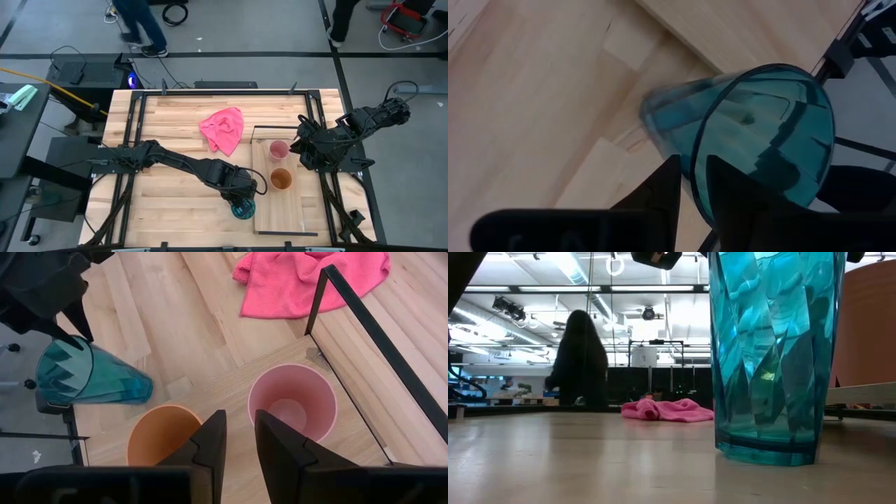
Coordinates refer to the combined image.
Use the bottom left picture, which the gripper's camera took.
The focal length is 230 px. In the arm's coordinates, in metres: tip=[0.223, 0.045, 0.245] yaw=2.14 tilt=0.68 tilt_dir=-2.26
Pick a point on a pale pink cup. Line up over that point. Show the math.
Pale pink cup: pixel (292, 401)
Where the gripper would land: (269, 438)
Error right in the image ≈ 0.036 m
Error up in the image ≈ 0.047 m
Image right, in the arm's axes = (cos(yaw), sin(yaw)) = (cos(2.14), sin(2.14)) = (-0.539, 0.842)
Image up, in the arm's axes = (-sin(yaw), cos(yaw)) = (-0.842, -0.539)
Move = error right · image right + error up · image up = 0.036 · (-0.539, 0.842) + 0.047 · (-0.842, -0.539) = (-0.059, 0.005) m
Goal = tip + move = (0.223, 0.045) + (-0.059, 0.005) = (0.164, 0.050) m
Length of the move = √((-0.059)² + 0.005²) = 0.059 m
Lined up before moving (within 0.02 m)? 0.059 ≥ 0.02, so no
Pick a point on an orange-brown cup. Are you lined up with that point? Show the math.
Orange-brown cup: pixel (164, 435)
Where the gripper would land: (269, 438)
Error right in the image ≈ -0.116 m
Error up in the image ≈ -0.001 m
Image right, in the arm's axes = (cos(yaw), sin(yaw)) = (cos(2.14), sin(2.14)) = (-0.539, 0.842)
Image up, in the arm's axes = (-sin(yaw), cos(yaw)) = (-0.842, -0.539)
Move = error right · image right + error up · image up = -0.116 · (-0.539, 0.842) + (-0.001) · (-0.842, -0.539) = (0.063, -0.097) m
Goal = tip + move = (0.223, 0.045) + (0.063, -0.097) = (0.286, -0.052) m
Length of the move = √(0.063² + (-0.097)²) = 0.116 m
Lined up (within 0.02 m)? 0.116 ≥ 0.02, so no
